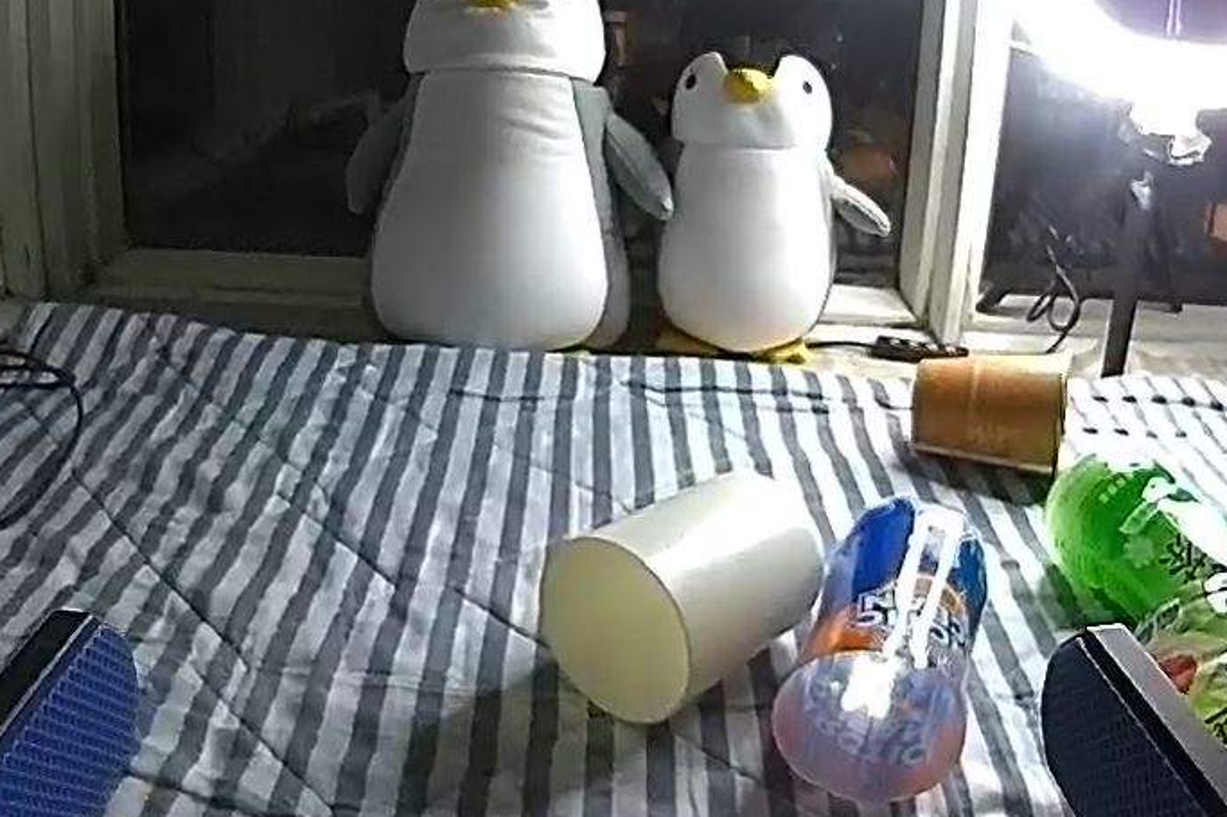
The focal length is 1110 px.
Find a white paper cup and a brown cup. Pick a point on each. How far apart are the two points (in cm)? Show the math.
White paper cup: pixel (651, 607), depth ≈ 36.5 cm
Brown cup: pixel (999, 413), depth ≈ 55.0 cm
Difference in the image plane ≈ 19.9 cm
Depth difference = 55.0 - 36.5 = 18.5 cm
Distance = √(difference in the image plane² + depth difference²) = √(19.9² + 18.5²) = 27.2 cm
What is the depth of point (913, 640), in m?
0.336
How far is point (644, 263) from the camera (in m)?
0.760
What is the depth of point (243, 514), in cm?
50.4
